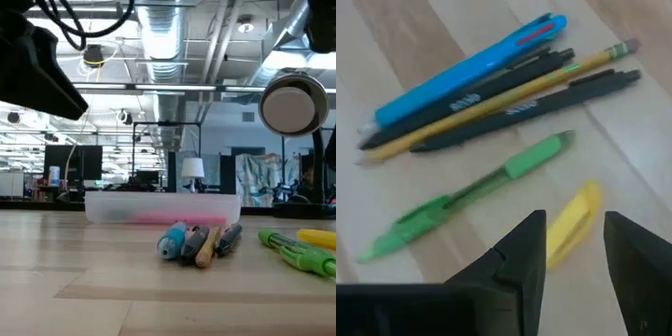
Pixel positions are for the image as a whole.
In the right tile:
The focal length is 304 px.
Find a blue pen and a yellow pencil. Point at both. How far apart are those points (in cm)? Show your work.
Blue pen: at (466, 69), depth ~ 18.8 cm
Yellow pencil: at (499, 98), depth ~ 18.7 cm
Offset in the image plane ~ 2.8 cm
Depth offset = 18.8 - 18.7 = 0.1 cm
Distance = sqrt(offset in the image plane**2 + depth offset**2) = sqrt(2.8**2 + 0.1**2) = 2.8 cm
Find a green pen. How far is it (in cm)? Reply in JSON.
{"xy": [466, 195], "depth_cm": 17.3}
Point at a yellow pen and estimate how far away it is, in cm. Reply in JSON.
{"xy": [568, 224], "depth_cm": 16.0}
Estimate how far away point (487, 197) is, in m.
0.177
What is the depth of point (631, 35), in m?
0.194
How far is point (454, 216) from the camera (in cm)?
17.6
